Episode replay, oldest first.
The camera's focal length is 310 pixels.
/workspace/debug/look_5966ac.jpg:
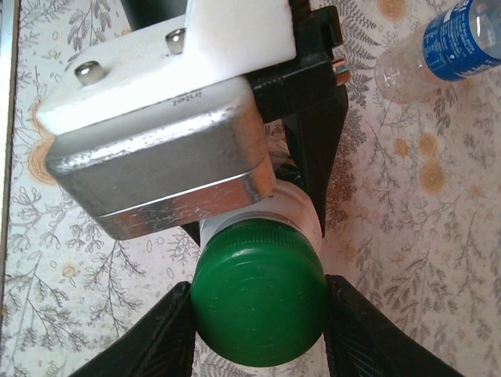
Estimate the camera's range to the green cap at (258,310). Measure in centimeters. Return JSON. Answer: {"value_cm": 8.2}
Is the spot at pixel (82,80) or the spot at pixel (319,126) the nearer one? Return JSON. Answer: {"value": "spot at pixel (82,80)"}
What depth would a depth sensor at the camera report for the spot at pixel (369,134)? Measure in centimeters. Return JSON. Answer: {"value_cm": 34.7}
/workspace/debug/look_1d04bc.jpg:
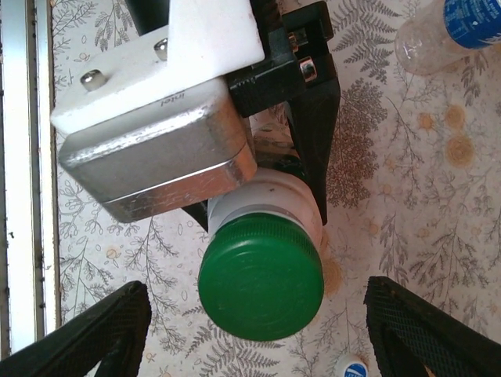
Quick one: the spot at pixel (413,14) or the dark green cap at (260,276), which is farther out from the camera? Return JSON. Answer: {"value": "spot at pixel (413,14)"}
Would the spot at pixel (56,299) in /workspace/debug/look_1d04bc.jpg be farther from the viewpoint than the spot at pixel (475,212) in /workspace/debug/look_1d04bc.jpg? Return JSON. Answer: {"value": false}
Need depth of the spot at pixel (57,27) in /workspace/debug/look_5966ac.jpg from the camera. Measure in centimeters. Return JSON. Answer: {"value_cm": 27.2}
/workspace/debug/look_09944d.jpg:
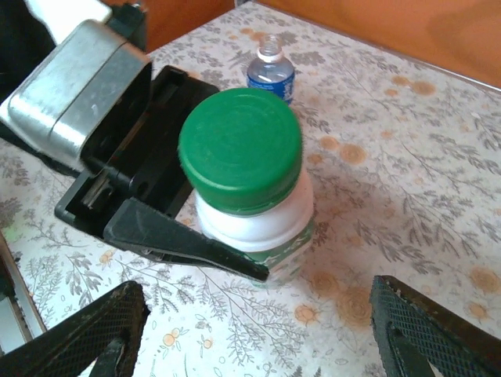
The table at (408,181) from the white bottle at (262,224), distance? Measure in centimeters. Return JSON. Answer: {"value_cm": 36.5}
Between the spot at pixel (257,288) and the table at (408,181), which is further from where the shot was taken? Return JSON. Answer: {"value": "table at (408,181)"}
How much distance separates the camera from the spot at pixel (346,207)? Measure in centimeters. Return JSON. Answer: {"value_cm": 39.6}
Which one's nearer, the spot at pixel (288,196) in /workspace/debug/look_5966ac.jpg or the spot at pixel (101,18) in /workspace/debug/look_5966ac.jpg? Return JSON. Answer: {"value": "spot at pixel (288,196) in /workspace/debug/look_5966ac.jpg"}
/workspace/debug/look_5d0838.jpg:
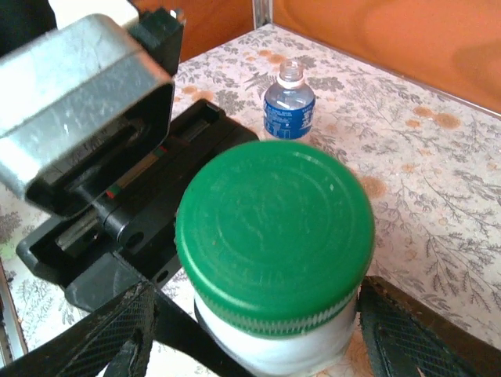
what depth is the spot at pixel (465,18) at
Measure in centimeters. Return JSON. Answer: {"value_cm": 49.8}
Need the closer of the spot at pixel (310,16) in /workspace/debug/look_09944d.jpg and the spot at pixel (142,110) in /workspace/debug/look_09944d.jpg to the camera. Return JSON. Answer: {"value": "spot at pixel (142,110) in /workspace/debug/look_09944d.jpg"}
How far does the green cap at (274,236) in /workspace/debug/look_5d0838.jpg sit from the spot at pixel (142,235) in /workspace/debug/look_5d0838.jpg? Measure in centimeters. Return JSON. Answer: {"value_cm": 8.0}
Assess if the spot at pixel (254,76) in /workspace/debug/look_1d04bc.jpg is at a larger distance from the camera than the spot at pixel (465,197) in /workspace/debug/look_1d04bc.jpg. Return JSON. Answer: {"value": false}
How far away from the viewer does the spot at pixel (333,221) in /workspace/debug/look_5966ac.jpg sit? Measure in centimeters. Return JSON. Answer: {"value_cm": 33.0}
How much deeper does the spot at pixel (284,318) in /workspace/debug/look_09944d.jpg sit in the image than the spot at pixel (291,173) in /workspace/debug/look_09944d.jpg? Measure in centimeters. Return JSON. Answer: {"value_cm": 23.3}
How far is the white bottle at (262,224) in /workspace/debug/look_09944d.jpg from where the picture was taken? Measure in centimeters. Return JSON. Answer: {"value_cm": 11.2}
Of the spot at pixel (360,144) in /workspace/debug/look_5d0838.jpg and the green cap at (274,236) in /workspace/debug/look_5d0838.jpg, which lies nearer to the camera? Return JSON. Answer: {"value": "green cap at (274,236) in /workspace/debug/look_5d0838.jpg"}
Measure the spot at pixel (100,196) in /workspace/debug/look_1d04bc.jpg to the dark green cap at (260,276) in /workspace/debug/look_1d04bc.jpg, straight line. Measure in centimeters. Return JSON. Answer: {"value_cm": 4.9}
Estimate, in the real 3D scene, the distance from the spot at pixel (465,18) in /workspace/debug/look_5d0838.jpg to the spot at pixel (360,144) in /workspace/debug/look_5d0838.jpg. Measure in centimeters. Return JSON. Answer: {"value_cm": 27.9}
